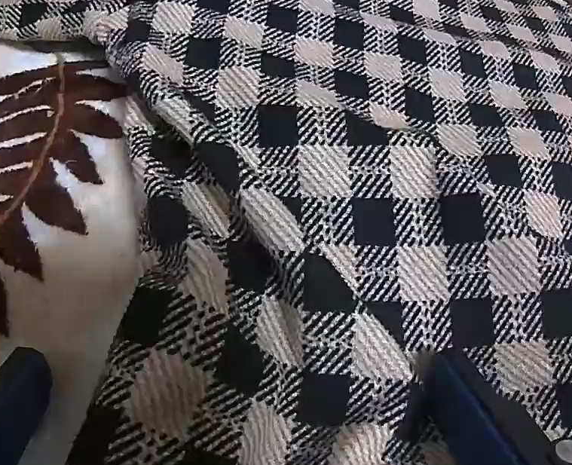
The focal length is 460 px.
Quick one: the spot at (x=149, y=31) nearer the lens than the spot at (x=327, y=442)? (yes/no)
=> no
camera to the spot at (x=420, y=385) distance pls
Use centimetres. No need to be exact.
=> The estimated depth of the spot at (x=420, y=385) from the camera is 10 centimetres.
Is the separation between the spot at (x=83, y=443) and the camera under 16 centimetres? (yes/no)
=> yes
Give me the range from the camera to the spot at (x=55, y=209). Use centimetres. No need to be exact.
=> From the viewpoint of this photo, the spot at (x=55, y=209) is 13 centimetres away.
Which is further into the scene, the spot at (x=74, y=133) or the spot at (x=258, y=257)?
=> Comparing how far the spot at (x=74, y=133) and the spot at (x=258, y=257) are from the camera, the farther is the spot at (x=74, y=133).
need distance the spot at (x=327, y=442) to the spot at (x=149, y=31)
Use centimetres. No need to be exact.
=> The 3D distance between the spot at (x=327, y=442) and the spot at (x=149, y=31) comes to 14 centimetres.
